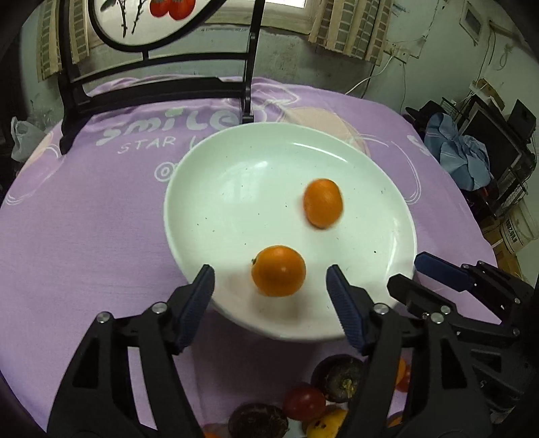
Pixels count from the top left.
Prompt: Where along the depth axis is the orange at (278, 271), counting from the camera? Report lengths in centimeters.
Response: Approximately 13.1 cm.

Prompt: Width across the orange at (278, 271), please. Report lengths in centimeters.
Response: Approximately 3.8 cm.

